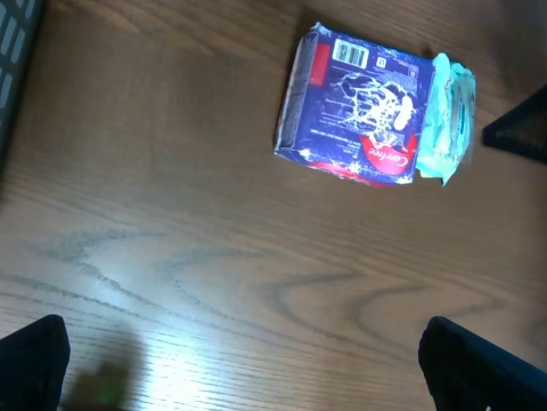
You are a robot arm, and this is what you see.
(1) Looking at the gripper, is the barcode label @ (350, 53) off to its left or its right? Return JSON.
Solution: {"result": "right"}
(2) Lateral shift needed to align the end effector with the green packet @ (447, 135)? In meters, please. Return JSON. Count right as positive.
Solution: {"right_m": 0.203}
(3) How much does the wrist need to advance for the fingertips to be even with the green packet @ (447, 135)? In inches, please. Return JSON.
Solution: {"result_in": 11.4}
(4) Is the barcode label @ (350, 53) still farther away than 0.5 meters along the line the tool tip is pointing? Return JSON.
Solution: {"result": false}
